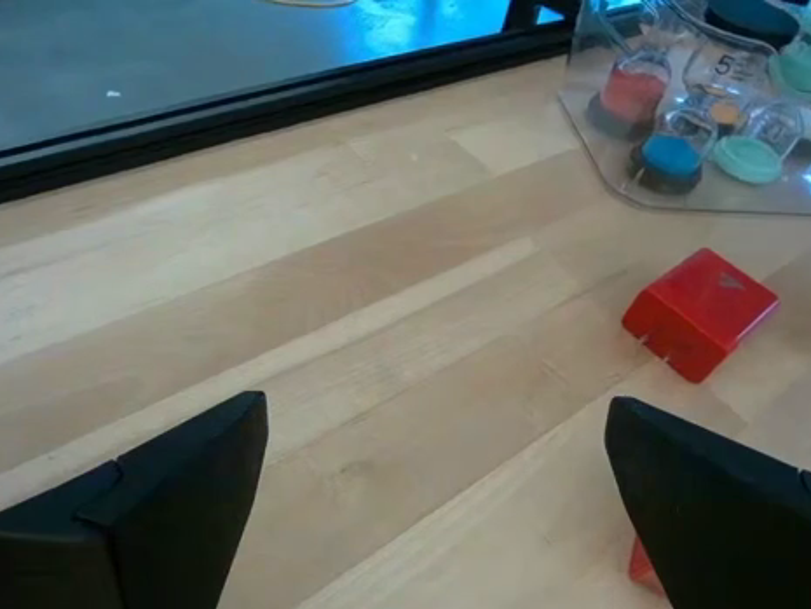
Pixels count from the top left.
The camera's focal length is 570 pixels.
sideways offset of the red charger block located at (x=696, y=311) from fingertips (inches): right: 5
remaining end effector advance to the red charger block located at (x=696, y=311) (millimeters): 146
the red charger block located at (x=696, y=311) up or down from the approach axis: down
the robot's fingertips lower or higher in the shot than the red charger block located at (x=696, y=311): lower
